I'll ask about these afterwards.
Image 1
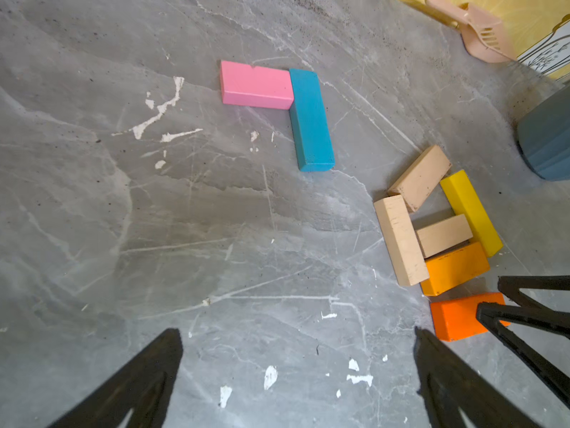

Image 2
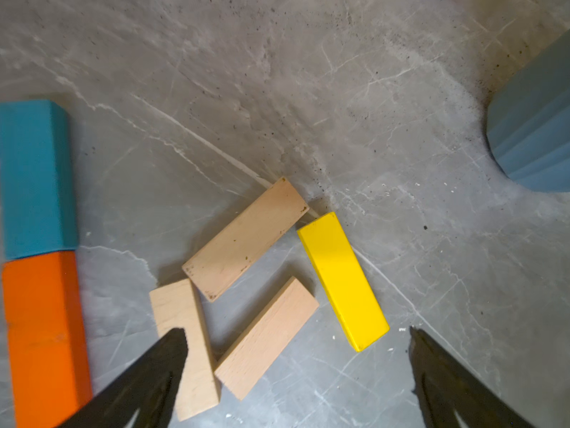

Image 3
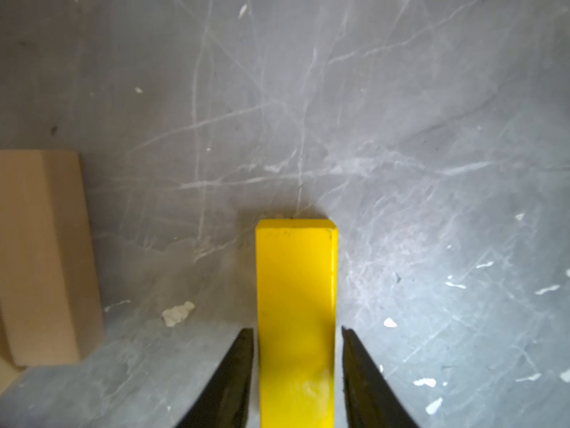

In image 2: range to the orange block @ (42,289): 6 inches
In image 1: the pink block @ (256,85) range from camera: 8 inches
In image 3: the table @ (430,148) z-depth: 4 inches
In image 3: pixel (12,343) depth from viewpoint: 4 inches
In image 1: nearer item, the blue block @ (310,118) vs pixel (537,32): the blue block @ (310,118)
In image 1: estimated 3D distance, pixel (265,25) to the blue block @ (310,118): 4 inches
